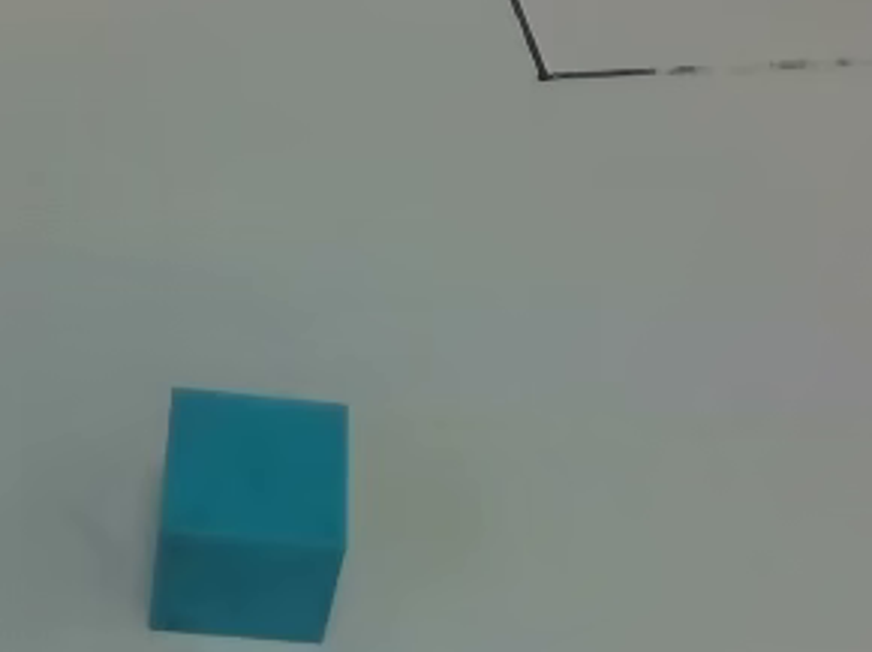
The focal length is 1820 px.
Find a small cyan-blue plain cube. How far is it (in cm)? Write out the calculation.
Location: (251, 554)
Edges: (242, 634), (264, 398)
Apparent size = sqrt((264 - 242)^2 + (634 - 398)^2) = 237 px
Actual size: about 5.1 cm
Depth = focal length * actual size / apparent size = 1820 * 5.1 / 237 = 39.2 cm
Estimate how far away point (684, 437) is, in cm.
44.5
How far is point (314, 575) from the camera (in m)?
0.371
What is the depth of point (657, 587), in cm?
41.8
